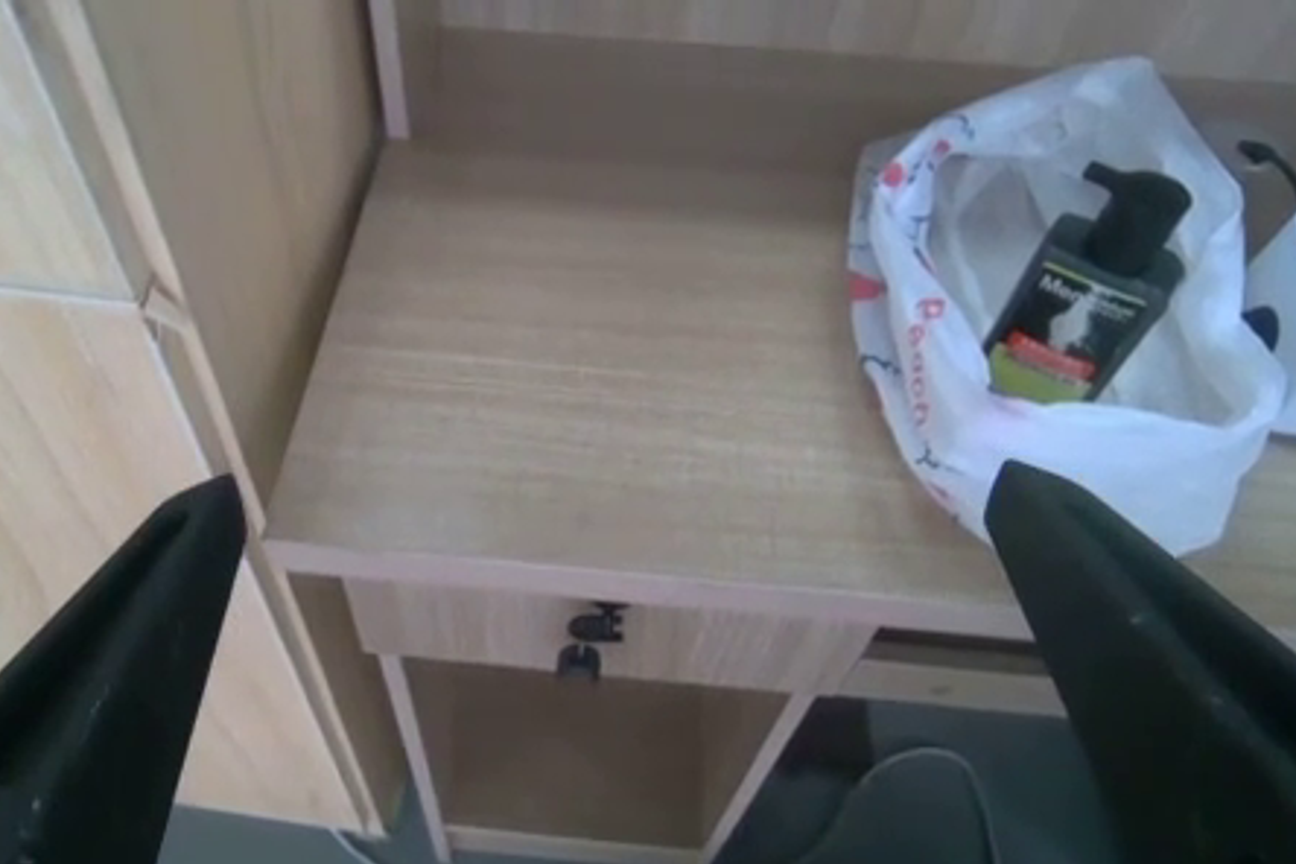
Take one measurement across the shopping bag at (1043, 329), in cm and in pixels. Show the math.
True size ≈ 21.3 cm
Opposite edges: (865, 372), (1243, 283)
Size in pixels = √((1243 - 865)² + (372 - 283)²) = 388 px
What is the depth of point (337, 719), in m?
0.80
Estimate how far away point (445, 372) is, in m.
0.53
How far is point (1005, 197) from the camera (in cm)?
60.6
